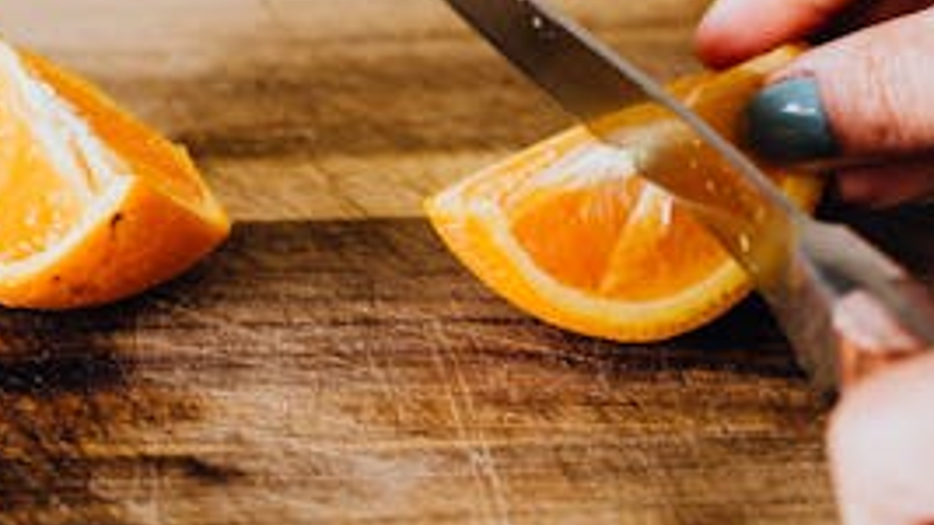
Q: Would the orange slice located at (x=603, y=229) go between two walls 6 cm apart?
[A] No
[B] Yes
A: B
